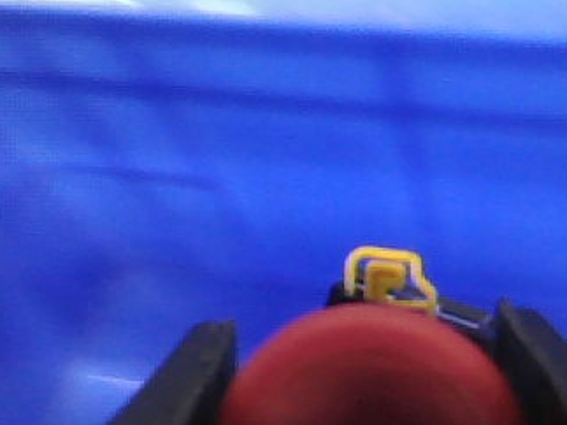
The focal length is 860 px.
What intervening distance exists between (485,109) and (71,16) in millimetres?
99

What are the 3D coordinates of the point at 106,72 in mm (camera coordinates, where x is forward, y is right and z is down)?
(221, -45, -35)

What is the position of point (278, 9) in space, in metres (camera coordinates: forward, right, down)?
(0.186, -0.001, -0.044)

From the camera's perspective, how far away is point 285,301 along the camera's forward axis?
324mm

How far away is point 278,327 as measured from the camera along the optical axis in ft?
1.055

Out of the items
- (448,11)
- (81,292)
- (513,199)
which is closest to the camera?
(448,11)

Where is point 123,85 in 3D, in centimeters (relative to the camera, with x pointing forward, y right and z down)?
(22.5, -4.1, -3.3)

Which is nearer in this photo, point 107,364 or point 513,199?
point 513,199

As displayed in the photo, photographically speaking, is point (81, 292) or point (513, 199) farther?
point (81, 292)

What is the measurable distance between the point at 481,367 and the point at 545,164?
0.406 ft

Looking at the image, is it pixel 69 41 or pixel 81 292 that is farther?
pixel 81 292

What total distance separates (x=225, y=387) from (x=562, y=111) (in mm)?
116

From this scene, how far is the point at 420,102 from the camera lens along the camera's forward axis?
0.198 meters

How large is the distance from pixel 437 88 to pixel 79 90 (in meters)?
0.097

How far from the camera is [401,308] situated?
0.102 metres

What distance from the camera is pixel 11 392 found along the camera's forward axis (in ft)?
0.985

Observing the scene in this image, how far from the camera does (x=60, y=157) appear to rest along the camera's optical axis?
27.0 centimetres

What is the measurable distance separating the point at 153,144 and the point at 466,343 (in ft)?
0.538

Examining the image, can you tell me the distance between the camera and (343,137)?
0.221 metres

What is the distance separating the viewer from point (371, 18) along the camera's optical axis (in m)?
0.179

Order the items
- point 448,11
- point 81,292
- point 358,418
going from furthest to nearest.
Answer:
point 81,292 → point 448,11 → point 358,418

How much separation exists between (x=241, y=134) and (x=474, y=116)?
6.5cm

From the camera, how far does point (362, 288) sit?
12.1 centimetres
